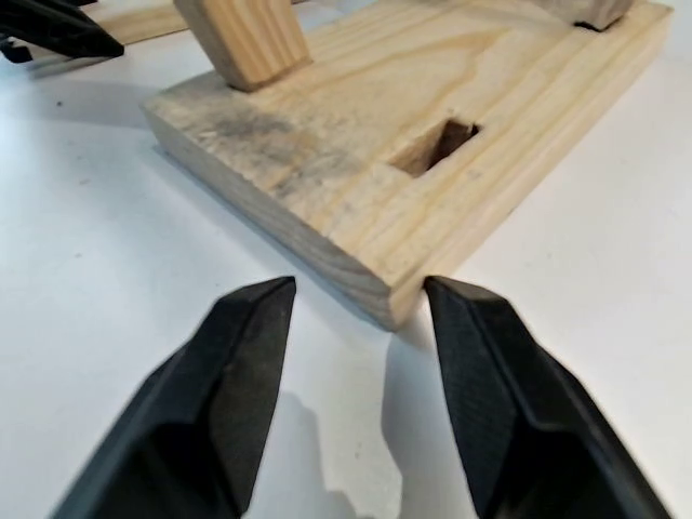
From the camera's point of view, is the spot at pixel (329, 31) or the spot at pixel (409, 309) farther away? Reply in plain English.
The more distant is the spot at pixel (329, 31).
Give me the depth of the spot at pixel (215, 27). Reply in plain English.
I'd say 0.136 m.
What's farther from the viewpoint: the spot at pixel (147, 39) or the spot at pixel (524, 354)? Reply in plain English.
It's the spot at pixel (147, 39).
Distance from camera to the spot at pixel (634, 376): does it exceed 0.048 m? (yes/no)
Yes
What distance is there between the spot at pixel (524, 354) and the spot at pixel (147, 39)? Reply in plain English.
It comes to 0.367 m.
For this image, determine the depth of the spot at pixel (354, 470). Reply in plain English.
0.090 m.
